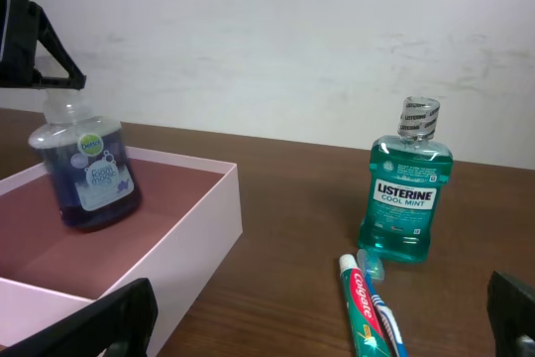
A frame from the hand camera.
The move that takes the tool tip to the toothpaste tube, in its own frame, is 0.043 m right, 0.152 m down and 0.108 m forward.
Along the tool axis, the toothbrush at 387,318 sits beyond the tool tip by 0.128 m.
Compared with the jaws, the teal mouthwash bottle at 412,160 is off to the right.
To point right at the toothbrush at 387,318, I need to shift 0.067 m right and 0.153 m down.
